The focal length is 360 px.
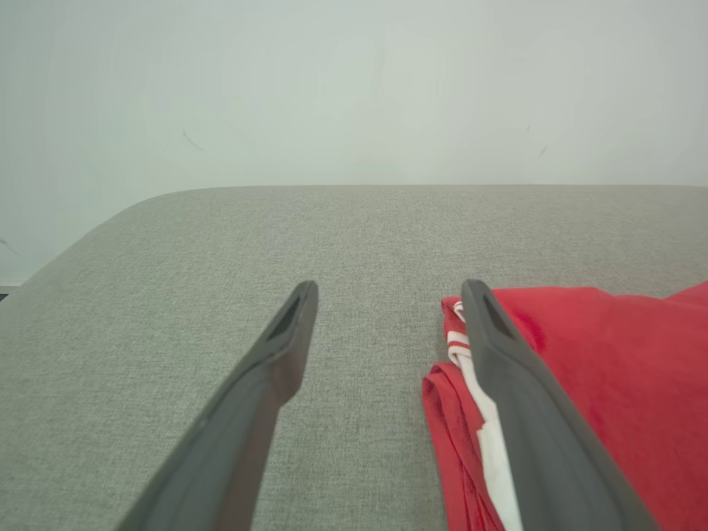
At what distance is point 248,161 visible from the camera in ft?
2.12

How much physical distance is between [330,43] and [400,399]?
0.54 metres

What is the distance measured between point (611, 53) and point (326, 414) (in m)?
0.66

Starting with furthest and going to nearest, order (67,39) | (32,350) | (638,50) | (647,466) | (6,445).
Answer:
(67,39)
(638,50)
(32,350)
(6,445)
(647,466)

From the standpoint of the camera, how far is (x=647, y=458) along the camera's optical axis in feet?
0.44

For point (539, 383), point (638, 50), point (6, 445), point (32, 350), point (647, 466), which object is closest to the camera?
point (539, 383)

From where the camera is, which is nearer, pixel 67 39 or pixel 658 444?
pixel 658 444

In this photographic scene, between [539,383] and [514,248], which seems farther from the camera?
[514,248]

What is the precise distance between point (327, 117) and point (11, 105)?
1.764ft

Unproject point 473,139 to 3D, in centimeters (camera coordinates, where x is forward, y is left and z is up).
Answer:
(59.3, -20.1, 21.3)

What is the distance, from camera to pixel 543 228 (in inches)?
12.65

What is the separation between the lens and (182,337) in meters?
0.24

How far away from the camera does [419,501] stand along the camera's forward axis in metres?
0.15

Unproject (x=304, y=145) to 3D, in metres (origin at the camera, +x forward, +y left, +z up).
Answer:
(0.623, 0.082, 0.204)

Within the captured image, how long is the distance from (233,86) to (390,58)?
25.0cm

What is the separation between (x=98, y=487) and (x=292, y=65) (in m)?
0.57

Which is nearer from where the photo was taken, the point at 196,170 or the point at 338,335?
the point at 338,335

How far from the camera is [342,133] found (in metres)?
0.61

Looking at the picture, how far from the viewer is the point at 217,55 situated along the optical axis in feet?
1.85

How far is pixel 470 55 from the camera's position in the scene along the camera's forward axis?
1.748 ft

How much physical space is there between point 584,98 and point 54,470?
0.73 m

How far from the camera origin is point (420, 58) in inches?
21.39

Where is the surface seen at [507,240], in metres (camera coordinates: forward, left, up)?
(0.306, -0.136, 0.023)
